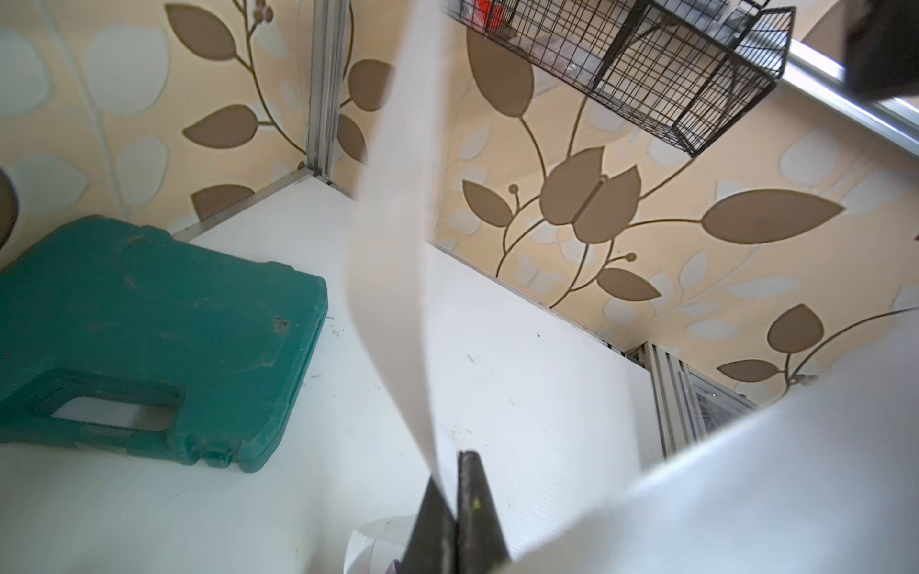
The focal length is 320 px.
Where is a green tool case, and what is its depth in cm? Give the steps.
Pixel: (139, 317)
Edges: (143, 456), (170, 236)
Size in the image = sqrt((170 - 143)^2 + (456 - 236)^2) = 222 px
Physical size ≈ 19.9 cm
Distance = focal length * physical size / size in the image = 320 * 19.9 / 222 = 28.7 cm
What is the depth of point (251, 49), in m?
0.402
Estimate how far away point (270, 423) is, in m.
0.264
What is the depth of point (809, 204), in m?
0.436
